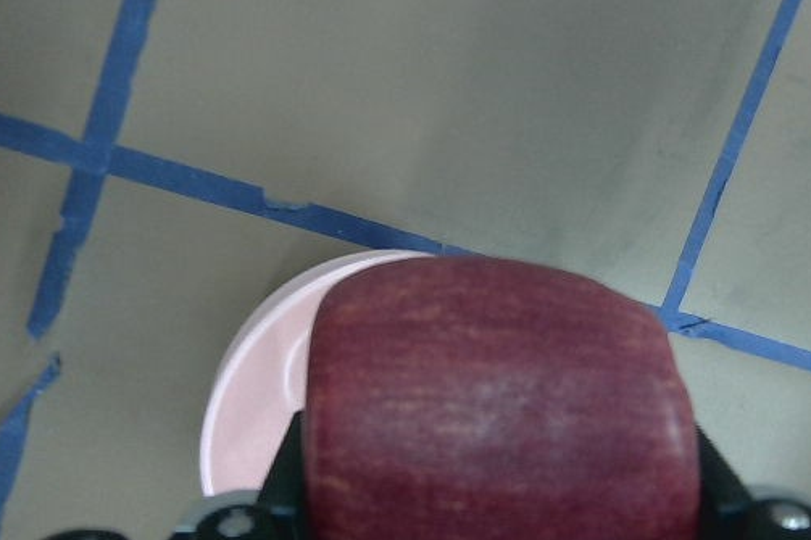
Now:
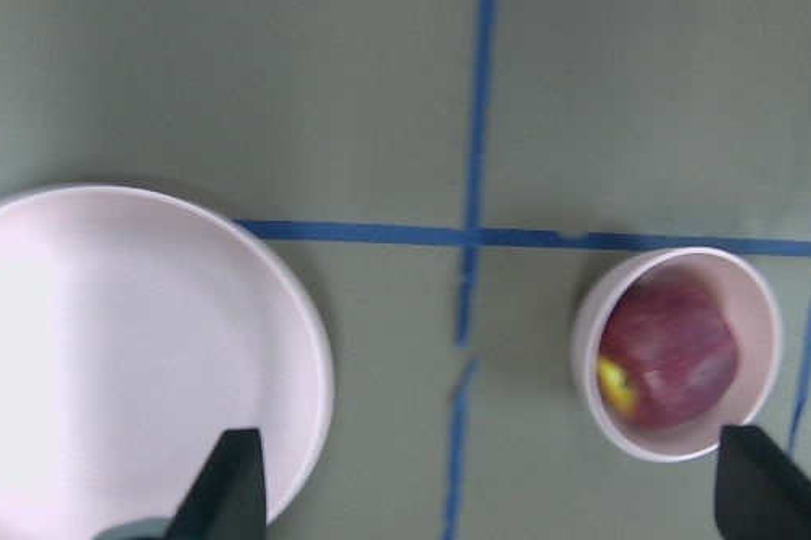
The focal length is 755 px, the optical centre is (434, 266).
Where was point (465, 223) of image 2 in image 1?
[85, 128]
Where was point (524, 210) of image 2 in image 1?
[202, 136]
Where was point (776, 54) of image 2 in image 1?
[659, 15]
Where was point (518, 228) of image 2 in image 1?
[185, 162]
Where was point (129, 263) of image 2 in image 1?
out of view
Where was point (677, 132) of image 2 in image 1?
[487, 87]
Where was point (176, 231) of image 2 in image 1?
out of view
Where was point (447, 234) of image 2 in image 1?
[46, 139]
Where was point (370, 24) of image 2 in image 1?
out of view
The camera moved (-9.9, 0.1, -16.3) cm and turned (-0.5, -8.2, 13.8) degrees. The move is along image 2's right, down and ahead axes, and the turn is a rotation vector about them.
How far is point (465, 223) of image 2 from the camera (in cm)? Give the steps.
Match in image 1: (85, 128)
Lens distortion: small
Without the rotation = (85, 128) rotated by (0.5, 8.2, -13.8) degrees = (186, 199)
Shift in x = 186 − 465 = -279 px
Pixels from centre = 186 − 434 = -248 px
Depth = (focal length × move right − pixels from centre × move ahead) ÷ shift = (755 × (-9.9) − (-248) × (-16.3)) ÷ (-279) = (-7474.5 − 4042.4) ÷ (-279) = -11516.9 ÷ (-279) = 41.3 cm
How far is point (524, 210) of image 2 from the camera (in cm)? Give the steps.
Match in image 1: (202, 136)
Lens distortion: small
Without the rotation = (202, 136) rotated by (0.5, 8.2, -13.8) degrees = (291, 178)
Shift in x = 291 − 524 = -233 px
Pixels from centre = 291 − 434 = -143 px
Depth = (focal length × move right − pixels from centre × move ahead) ÷ shift = (755 × (-9.9) − (-143) × (-16.3)) ÷ (-233) = (-7474.5 − 2330.9) ÷ (-233) = -9805.4 ÷ (-233) = 42.1 cm
